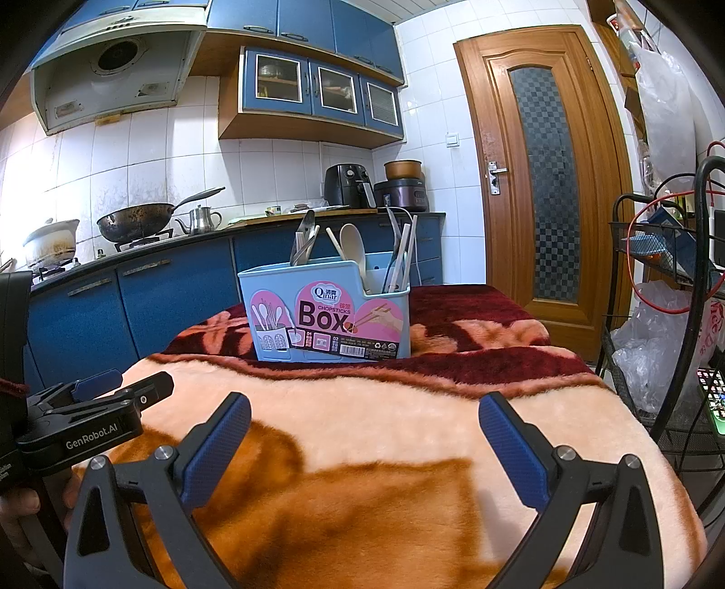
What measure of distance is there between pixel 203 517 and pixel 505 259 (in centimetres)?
150.9

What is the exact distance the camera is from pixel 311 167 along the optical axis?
4.788 feet

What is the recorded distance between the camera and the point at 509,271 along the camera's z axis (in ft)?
4.275

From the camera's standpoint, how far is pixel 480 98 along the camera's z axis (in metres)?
1.051

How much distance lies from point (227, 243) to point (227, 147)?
2.501 feet

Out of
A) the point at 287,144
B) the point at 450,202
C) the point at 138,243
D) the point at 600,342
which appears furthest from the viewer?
the point at 450,202

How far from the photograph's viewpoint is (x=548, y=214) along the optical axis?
108.8cm

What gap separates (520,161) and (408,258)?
1279 mm

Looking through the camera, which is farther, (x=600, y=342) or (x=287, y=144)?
(x=287, y=144)

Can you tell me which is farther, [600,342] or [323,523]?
[600,342]

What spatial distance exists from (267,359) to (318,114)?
1.286 meters

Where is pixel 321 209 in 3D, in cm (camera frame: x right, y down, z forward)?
(-17.7, -45.2, 112.3)

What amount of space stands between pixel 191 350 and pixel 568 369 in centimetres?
48.9

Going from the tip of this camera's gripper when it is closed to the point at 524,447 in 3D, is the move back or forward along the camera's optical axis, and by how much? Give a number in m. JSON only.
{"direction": "back", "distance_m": 0.060}

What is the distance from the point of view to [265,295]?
0.291 metres

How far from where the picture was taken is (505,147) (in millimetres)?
1089

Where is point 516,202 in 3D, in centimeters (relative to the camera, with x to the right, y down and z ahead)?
(76.9, -56.5, 116.3)

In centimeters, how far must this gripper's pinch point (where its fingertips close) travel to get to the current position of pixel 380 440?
6.9

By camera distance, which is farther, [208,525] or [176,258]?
[176,258]

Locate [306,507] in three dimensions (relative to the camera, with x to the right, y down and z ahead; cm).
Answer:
(-3.1, 10.6, 12.4)

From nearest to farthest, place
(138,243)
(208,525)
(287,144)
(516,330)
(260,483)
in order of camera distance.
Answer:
(208,525), (260,483), (516,330), (138,243), (287,144)

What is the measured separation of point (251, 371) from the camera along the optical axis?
0.285 m

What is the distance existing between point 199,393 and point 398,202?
1.464 m

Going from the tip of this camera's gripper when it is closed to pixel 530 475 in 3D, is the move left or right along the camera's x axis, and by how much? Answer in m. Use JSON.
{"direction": "right", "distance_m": 0.049}

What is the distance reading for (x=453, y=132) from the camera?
51.93 inches

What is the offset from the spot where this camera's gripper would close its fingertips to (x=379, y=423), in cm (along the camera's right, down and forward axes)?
(1.1, 4.4, 6.5)

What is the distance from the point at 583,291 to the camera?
1.071 metres
